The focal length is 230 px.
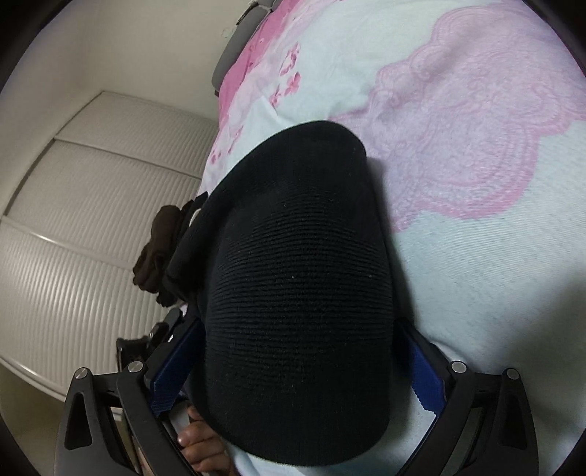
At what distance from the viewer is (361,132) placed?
0.140 m

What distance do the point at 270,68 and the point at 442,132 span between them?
435mm

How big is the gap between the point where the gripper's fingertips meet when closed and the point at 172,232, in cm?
53.9

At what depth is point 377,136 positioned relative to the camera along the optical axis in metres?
0.126

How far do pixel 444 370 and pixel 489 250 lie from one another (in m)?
0.048

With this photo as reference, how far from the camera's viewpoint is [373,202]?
108 mm

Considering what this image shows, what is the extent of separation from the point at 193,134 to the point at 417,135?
2.342m

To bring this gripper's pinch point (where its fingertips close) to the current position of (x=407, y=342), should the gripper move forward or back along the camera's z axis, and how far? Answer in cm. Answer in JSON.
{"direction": "back", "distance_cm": 4.3}

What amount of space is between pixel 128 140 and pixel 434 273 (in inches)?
89.36

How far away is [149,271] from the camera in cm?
52.9

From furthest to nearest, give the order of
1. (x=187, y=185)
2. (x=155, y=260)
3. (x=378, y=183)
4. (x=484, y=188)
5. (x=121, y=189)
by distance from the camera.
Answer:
1. (x=187, y=185)
2. (x=121, y=189)
3. (x=155, y=260)
4. (x=378, y=183)
5. (x=484, y=188)

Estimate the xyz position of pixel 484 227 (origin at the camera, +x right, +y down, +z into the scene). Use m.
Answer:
(0.072, -0.009, 0.063)

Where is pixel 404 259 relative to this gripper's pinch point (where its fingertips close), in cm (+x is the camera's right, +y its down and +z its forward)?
(5.2, -3.3, -2.9)

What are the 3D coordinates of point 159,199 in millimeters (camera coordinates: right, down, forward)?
(-1022, -395, 1438)

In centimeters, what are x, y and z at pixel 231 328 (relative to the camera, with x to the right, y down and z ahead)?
(-2.4, 2.9, 8.0)

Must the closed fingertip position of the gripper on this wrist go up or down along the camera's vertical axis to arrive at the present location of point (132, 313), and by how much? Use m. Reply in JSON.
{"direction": "down", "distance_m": 0.324}

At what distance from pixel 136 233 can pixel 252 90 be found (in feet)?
4.143

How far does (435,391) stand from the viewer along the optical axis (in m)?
0.058

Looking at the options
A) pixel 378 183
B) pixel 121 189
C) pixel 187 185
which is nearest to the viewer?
pixel 378 183

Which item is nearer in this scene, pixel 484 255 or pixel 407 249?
pixel 484 255

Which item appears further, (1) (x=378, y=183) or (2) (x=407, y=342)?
(1) (x=378, y=183)

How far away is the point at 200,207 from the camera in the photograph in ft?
2.057

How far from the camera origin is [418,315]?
91 mm

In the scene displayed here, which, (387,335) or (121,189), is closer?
(387,335)

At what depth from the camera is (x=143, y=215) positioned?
4.305ft

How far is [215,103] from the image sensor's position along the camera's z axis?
1.915 meters

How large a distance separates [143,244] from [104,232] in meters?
0.316
